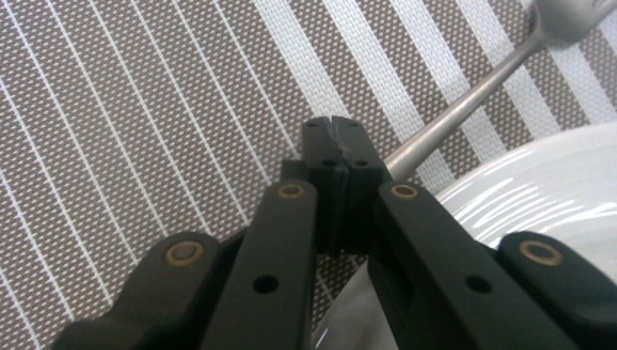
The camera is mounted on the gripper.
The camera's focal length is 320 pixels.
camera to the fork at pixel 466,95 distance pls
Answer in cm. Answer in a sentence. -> Looking through the camera, the fork at pixel 466,95 is about 11 centimetres away.
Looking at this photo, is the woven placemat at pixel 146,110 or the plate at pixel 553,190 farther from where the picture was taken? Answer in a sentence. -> Out of the woven placemat at pixel 146,110 and the plate at pixel 553,190, the one further from the camera is the woven placemat.
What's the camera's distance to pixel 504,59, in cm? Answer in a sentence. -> The depth of pixel 504,59 is 12 centimetres.
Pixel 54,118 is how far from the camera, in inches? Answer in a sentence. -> In camera coordinates, pixel 54,118 has a depth of 4 inches.
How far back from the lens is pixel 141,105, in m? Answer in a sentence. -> Pixel 141,105 lies at roughly 0.11 metres from the camera.
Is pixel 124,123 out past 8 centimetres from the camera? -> yes
